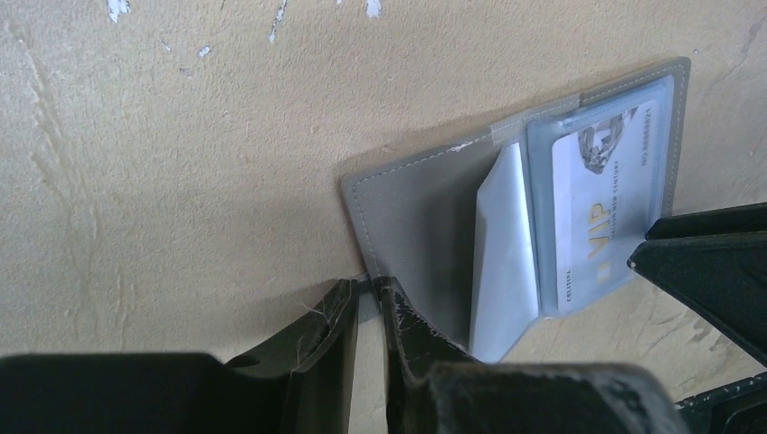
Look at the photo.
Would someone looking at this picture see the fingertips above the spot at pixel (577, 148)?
No.

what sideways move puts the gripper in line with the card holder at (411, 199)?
To line the gripper up with the card holder at (411, 199), it needs to move 1.6 centimetres right.

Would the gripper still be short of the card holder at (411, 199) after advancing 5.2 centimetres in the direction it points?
no

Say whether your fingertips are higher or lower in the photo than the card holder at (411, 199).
In the photo, the fingertips appear lower than the card holder at (411, 199).

